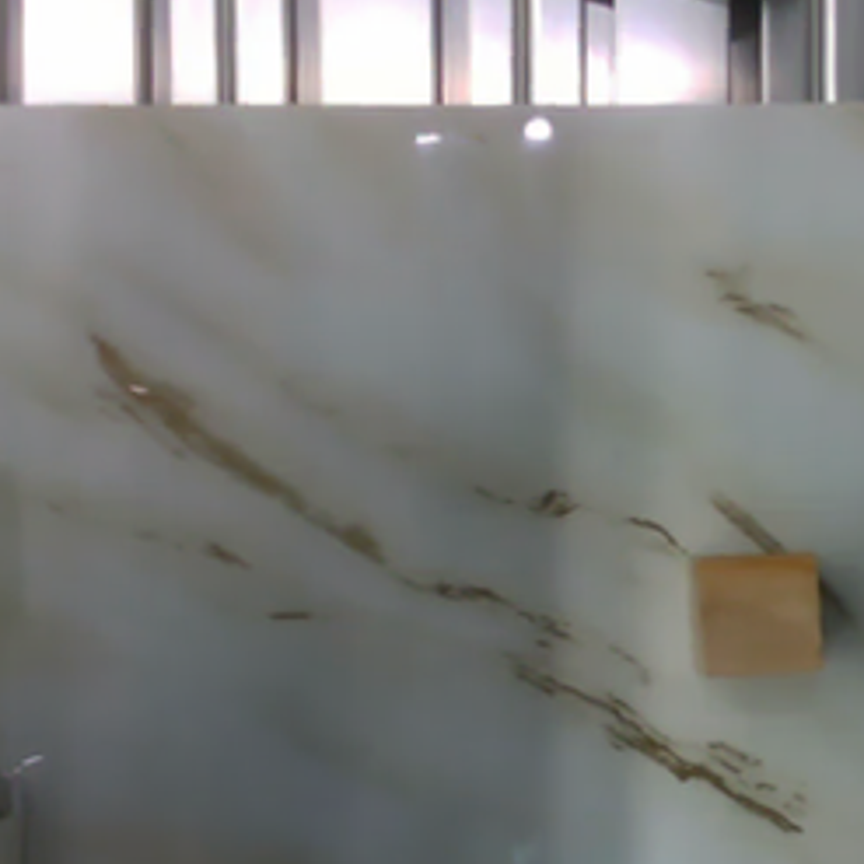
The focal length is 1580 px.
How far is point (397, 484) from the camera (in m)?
0.426
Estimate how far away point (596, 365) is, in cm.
42.7
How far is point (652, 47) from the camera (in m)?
0.430
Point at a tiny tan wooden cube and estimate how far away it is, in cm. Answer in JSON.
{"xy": [760, 624], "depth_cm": 39.7}
